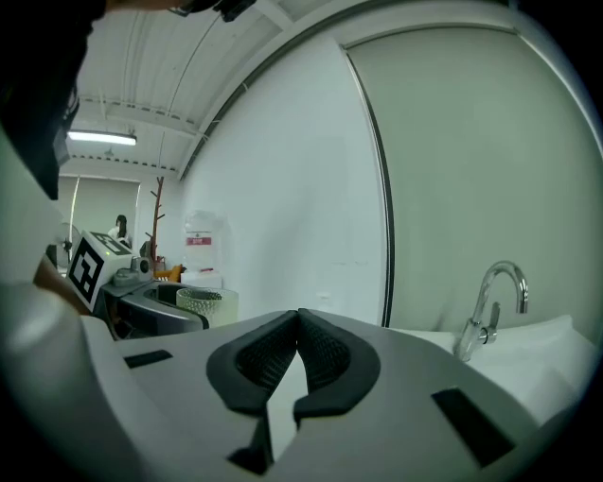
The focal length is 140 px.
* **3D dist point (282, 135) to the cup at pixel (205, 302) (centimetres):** 77.9
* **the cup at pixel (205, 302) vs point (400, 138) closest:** cup at pixel (205, 302)
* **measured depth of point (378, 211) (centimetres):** 36.8
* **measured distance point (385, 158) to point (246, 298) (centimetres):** 98.3
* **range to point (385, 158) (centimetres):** 46.0
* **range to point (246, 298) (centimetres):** 78.1
